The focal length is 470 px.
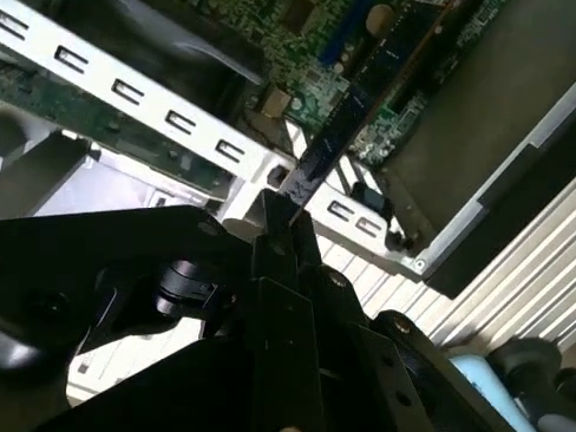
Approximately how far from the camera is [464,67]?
325mm

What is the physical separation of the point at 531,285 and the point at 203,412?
0.443 meters

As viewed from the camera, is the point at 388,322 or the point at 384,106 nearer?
the point at 388,322

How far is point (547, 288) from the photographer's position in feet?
1.460

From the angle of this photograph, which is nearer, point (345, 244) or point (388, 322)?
point (388, 322)

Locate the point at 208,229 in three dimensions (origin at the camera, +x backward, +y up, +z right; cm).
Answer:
(-11.2, -0.3, -1.9)

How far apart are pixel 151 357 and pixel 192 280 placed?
39.4 cm

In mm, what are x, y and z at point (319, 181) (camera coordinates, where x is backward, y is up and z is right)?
(-148, 11, 10)

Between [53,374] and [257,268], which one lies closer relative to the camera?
[53,374]

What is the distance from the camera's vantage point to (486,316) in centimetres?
45.6

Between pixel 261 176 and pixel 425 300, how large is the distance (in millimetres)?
301

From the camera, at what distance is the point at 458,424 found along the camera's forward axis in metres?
0.094

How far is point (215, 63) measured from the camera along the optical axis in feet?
0.625

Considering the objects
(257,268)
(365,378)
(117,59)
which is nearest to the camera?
(365,378)

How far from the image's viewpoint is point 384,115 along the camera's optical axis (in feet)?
1.127

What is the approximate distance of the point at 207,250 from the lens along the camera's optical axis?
103 millimetres

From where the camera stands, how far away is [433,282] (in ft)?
0.727

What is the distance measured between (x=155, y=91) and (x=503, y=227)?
15.8cm

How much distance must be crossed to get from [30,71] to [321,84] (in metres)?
0.193

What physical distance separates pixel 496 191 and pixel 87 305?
0.599ft

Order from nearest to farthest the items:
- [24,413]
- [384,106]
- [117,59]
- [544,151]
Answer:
[24,413] < [117,59] < [544,151] < [384,106]

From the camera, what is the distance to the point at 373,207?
230mm

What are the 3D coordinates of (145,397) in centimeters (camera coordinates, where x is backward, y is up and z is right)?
(-6.7, -2.7, -2.1)
